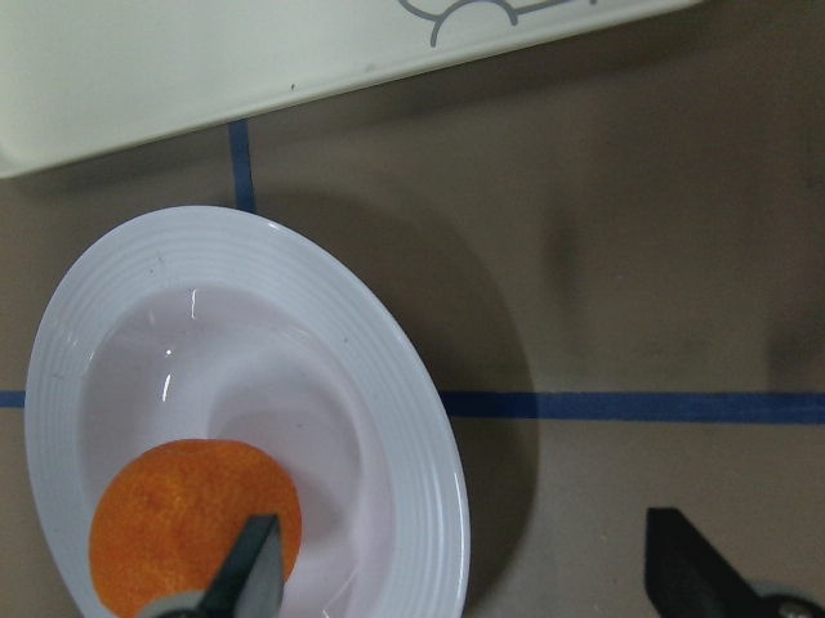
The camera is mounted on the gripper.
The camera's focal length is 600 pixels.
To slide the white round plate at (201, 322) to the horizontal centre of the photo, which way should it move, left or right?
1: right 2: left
1
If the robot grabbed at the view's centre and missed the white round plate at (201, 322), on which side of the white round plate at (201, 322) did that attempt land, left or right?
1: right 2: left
1
